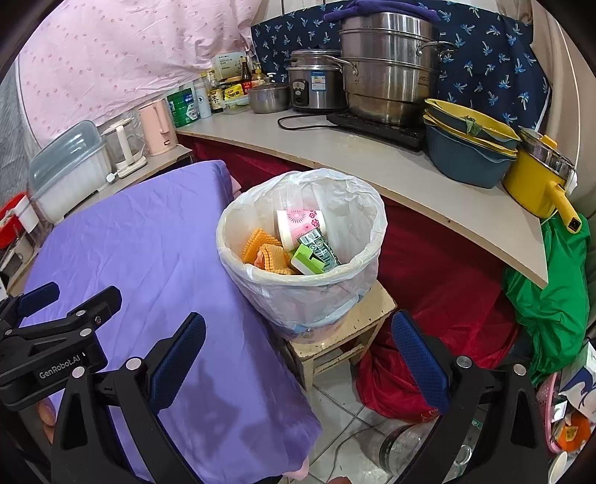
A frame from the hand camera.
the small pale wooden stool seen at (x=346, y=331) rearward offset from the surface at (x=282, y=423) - 11 in
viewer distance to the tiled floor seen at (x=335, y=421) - 28 in
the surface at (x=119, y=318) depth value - 10 in
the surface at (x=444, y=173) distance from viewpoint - 16 in
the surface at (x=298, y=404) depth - 12 in
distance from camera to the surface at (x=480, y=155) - 12 in
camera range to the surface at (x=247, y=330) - 10 in
